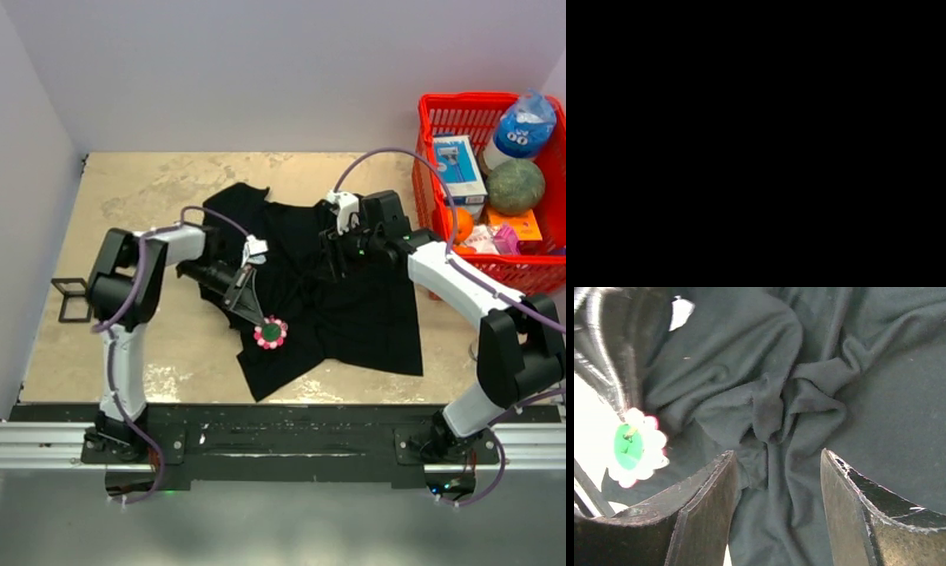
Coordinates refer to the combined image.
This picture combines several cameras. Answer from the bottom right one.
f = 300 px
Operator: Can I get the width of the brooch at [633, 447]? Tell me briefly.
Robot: Somewhere near 4.6 cm.
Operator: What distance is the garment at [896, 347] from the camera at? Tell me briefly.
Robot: Looks like 22.4 cm.
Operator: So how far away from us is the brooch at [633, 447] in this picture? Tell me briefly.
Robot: Somewhere near 24.9 cm.
